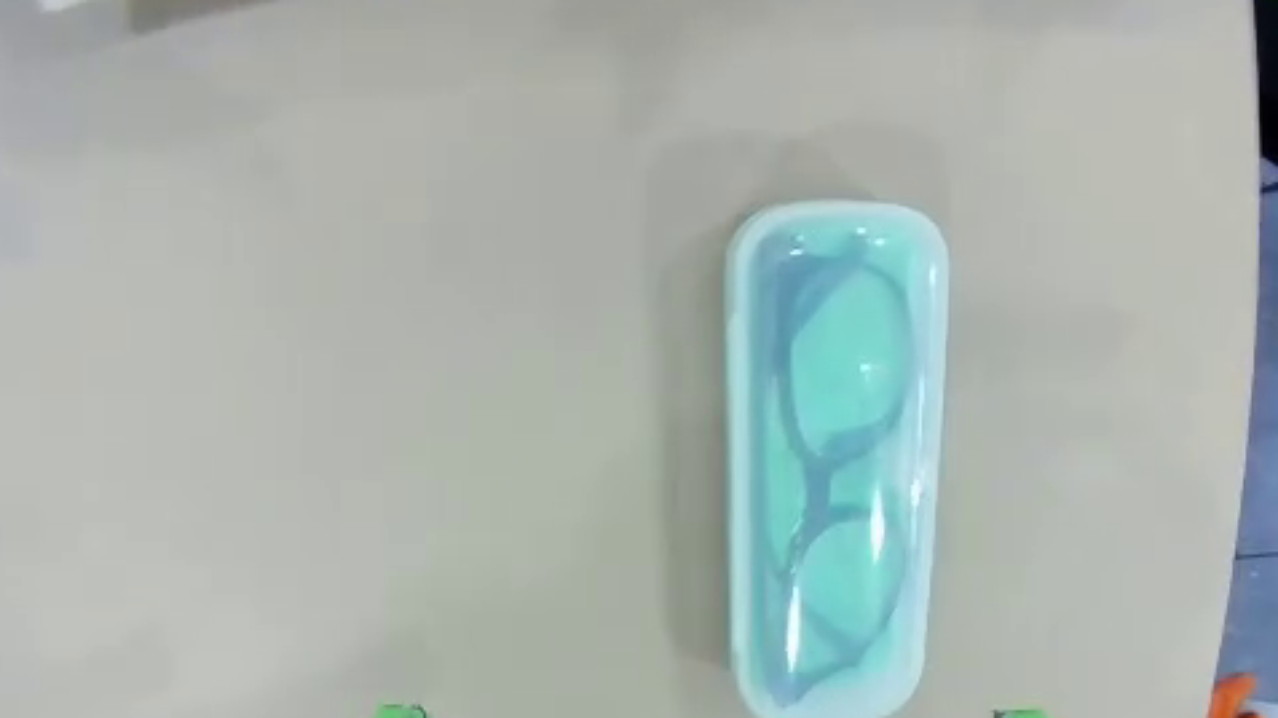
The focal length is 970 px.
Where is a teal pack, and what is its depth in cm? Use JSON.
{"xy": [837, 285], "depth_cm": 26.1}
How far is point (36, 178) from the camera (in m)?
0.210
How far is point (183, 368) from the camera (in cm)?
24.0
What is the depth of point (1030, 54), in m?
0.264
